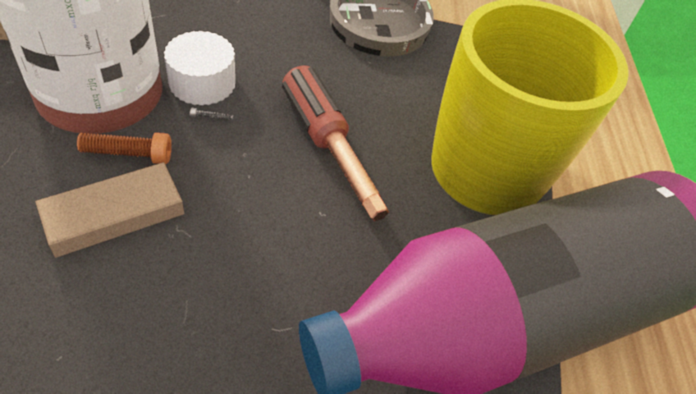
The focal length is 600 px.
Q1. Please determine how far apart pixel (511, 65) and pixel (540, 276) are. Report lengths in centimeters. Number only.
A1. 14.0

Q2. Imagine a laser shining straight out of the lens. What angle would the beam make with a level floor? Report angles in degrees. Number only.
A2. 52

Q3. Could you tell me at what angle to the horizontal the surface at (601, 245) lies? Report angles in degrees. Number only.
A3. 8

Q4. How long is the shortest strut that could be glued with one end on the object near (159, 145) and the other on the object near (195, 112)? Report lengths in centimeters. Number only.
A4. 2.4

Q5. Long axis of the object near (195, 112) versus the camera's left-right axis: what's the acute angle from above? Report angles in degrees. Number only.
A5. 4

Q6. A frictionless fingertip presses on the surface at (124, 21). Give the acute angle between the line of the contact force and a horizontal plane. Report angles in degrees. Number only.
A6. 0

